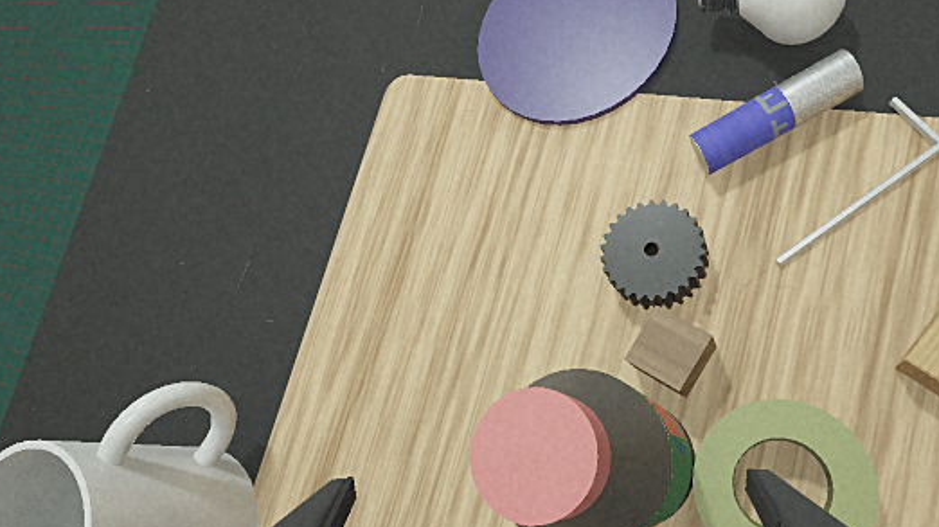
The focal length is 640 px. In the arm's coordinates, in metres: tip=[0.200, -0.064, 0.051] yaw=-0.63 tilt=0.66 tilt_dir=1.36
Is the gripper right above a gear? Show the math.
Gear: pixel (661, 270)
Where the gripper would land if lowered straight down: (561, 482)
Gap right in the image ~ 0.016 m
Gap up in the image ~ 0.078 m
Image right, in the arm's axes = (cos(yaw), sin(yaw)) = (cos(-0.63), sin(-0.63)) = (0.808, -0.589)
Image up, in the arm's axes = (-sin(yaw), cos(yaw)) = (0.589, 0.808)
Move = gap right * image right + gap up * image up = 0.016 * (0.808, -0.589) + 0.078 * (0.589, 0.808) = (0.059, 0.054) m
Goal = tip + move = (0.200, -0.064) + (0.059, 0.054) = (0.259, -0.010) m
Length of the move = sqrt(0.059**2 + 0.054**2) = 0.080 m
Lined up (within 0.02 m)? 0.080 >= 0.02, so no
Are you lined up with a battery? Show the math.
Battery: pixel (778, 110)
Where the gripper would land if lowered straight down: (561, 482)
Gap right in the image ~ 0.066 m
Gap up in the image ~ 0.136 m
Image right, in the arm's axes = (cos(yaw), sin(yaw)) = (cos(-0.63), sin(-0.63)) = (0.808, -0.589)
Image up, in the arm's axes = (-sin(yaw), cos(yaw)) = (0.589, 0.808)
Move = gap right * image right + gap up * image up = 0.066 * (0.808, -0.589) + 0.136 * (0.589, 0.808) = (0.133, 0.071) m
Goal = tip + move = (0.200, -0.064) + (0.133, 0.071) = (0.333, 0.007) m
Length of the move = sqrt(0.133**2 + 0.071**2) = 0.151 m
Lined up (within 0.02 m)? 0.151 >= 0.02, so no
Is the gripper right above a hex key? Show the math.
Hex key: pixel (876, 189)
Where the gripper would land if lowered straight down: (561, 482)
Gap right in the image ~ 0.098 m
Gap up in the image ~ 0.103 m
Image right, in the arm's axes = (cos(yaw), sin(yaw)) = (cos(-0.63), sin(-0.63)) = (0.808, -0.589)
Image up, in the arm's axes = (-sin(yaw), cos(yaw)) = (0.589, 0.808)
Move = gap right * image right + gap up * image up = 0.098 * (0.808, -0.589) + 0.103 * (0.589, 0.808) = (0.140, 0.026) m
Goal = tip + move = (0.200, -0.064) + (0.140, 0.026) = (0.340, -0.038) m
Length of the move = sqrt(0.140**2 + 0.026**2) = 0.142 m
Lined up (within 0.02 m)? 0.142 >= 0.02, so no
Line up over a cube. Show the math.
Cube: pixel (671, 351)
Where the gripper would land if lowered straight down: (561, 482)
Gap right in the image ~ 0.018 m
Gap up in the image ~ 0.044 m
Image right, in the arm's axes = (cos(yaw), sin(yaw)) = (cos(-0.63), sin(-0.63)) = (0.808, -0.589)
Image up, in the arm's axes = (-sin(yaw), cos(yaw)) = (0.589, 0.808)
Move = gap right * image right + gap up * image up = 0.018 * (0.808, -0.589) + 0.044 * (0.589, 0.808) = (0.040, 0.025) m
Goal = tip + move = (0.200, -0.064) + (0.040, 0.025) = (0.240, -0.039) m
Length of the move = sqrt(0.040**2 + 0.025**2) = 0.047 m
Already lined up (within 0.02 m)? 0.047 >= 0.02, so no
